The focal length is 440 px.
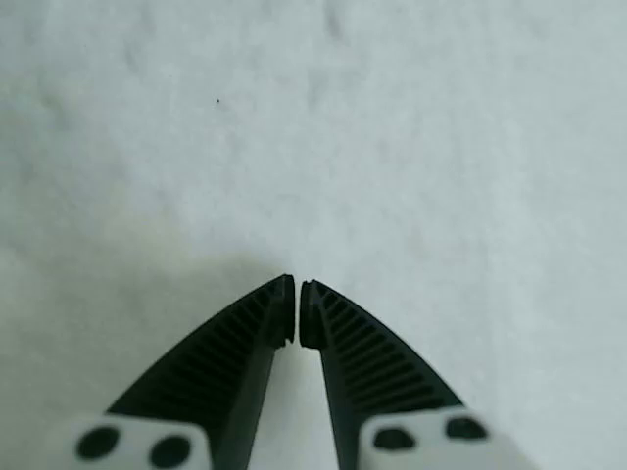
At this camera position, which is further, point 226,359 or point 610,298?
point 610,298

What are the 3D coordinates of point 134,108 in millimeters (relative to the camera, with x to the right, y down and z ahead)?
(-56, -39, 143)

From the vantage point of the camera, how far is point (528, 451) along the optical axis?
0.139 m

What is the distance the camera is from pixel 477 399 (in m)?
0.140

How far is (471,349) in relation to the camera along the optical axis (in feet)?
0.463

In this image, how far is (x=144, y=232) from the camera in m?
0.142

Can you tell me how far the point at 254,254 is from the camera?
0.142m

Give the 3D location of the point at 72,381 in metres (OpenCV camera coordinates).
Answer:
(-0.072, 0.047, 0.137)

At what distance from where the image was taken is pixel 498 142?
14.4cm

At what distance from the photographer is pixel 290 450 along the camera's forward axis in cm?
13.7

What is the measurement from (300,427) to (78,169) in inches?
4.20

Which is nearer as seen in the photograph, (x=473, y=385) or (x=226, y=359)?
(x=226, y=359)

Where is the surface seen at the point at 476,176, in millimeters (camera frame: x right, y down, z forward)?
(54, -17, 144)

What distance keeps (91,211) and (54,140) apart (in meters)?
0.026

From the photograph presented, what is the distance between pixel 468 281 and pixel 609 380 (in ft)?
0.181

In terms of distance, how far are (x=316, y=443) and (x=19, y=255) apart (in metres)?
0.108

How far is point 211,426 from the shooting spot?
78 mm

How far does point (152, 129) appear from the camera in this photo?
14.3cm

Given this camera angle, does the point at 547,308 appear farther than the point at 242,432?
Yes
